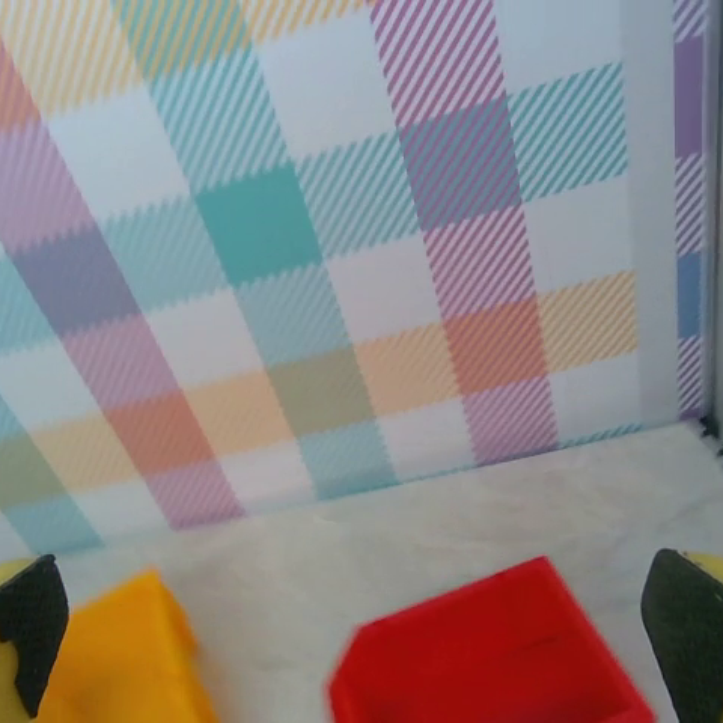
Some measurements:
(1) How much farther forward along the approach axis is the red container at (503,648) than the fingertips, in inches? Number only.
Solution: 9.1
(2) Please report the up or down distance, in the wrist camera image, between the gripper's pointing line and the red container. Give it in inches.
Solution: 12.2 down
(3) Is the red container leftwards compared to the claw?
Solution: no
